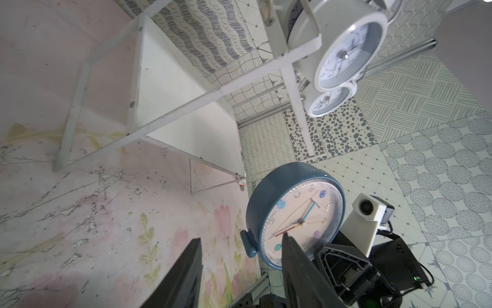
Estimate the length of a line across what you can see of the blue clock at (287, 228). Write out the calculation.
Real size ≈ 12.0 cm
Opposite edges: (270, 266), (315, 167)
Size in the image = √((315 - 270)² + (266 - 167)²) = 109 px
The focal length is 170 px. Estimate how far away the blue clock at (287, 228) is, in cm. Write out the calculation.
Distance = focal length × real size / size in the image = 170 × 12.0 / 109 = 18.7 cm
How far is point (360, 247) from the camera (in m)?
0.262
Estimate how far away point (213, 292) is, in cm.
44.6
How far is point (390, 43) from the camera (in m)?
0.726
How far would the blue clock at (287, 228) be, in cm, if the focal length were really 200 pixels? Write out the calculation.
Distance = focal length × real size / size in the image = 200 × 12.0 / 109 = 22.0 cm
